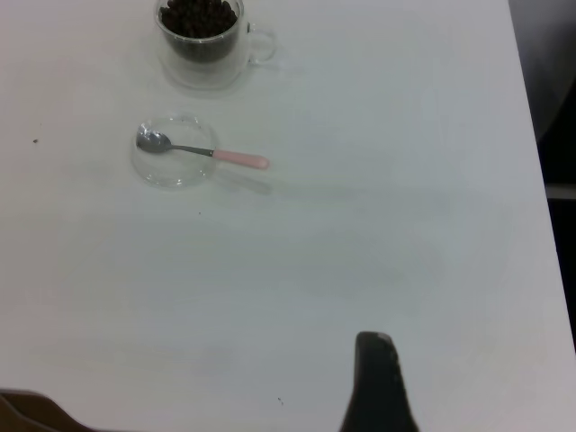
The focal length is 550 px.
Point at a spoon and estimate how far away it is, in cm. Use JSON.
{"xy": [153, 141], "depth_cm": 53.7}
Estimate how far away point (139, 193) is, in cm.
51.2
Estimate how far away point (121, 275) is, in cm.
47.4
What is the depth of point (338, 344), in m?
0.458
